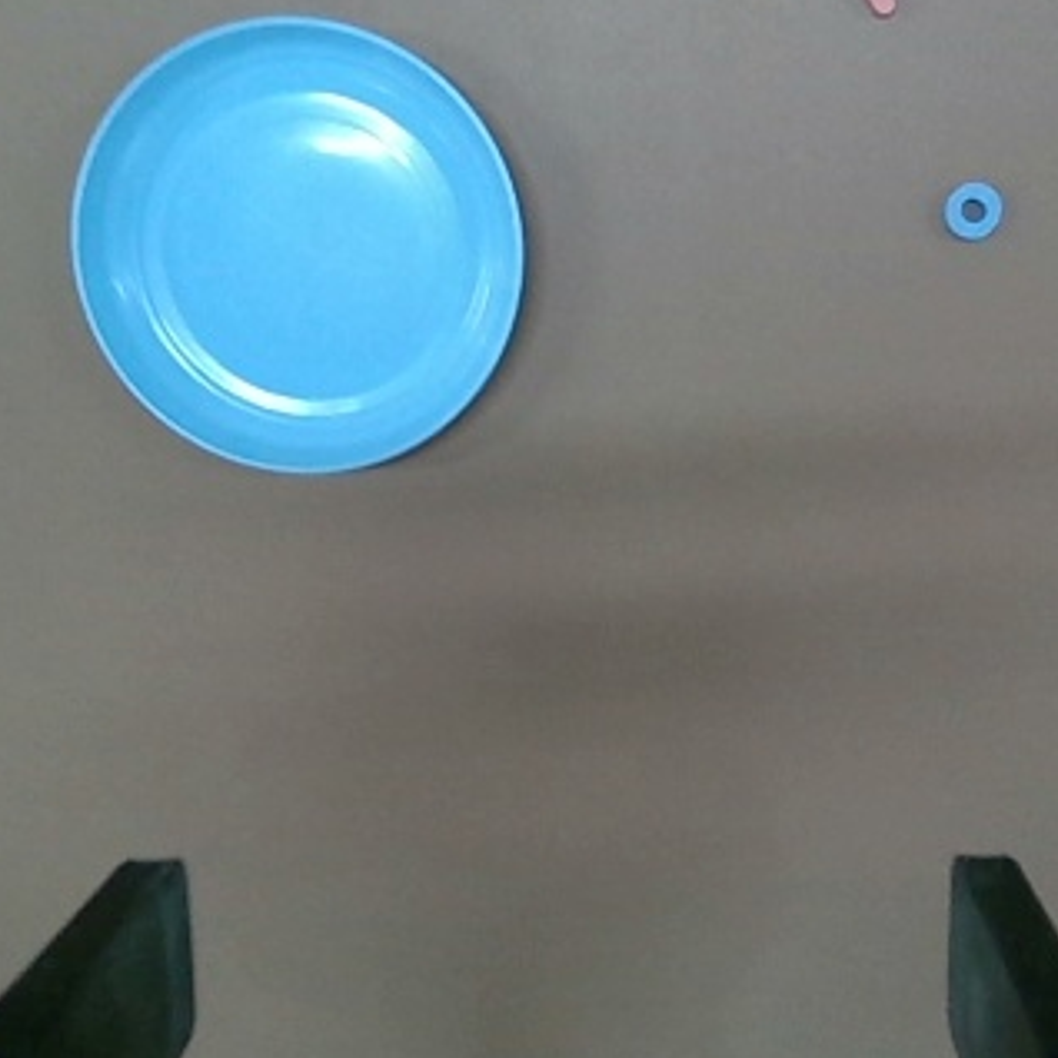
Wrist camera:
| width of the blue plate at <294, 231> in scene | 0.195 m. |
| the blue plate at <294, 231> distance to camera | 0.577 m. |
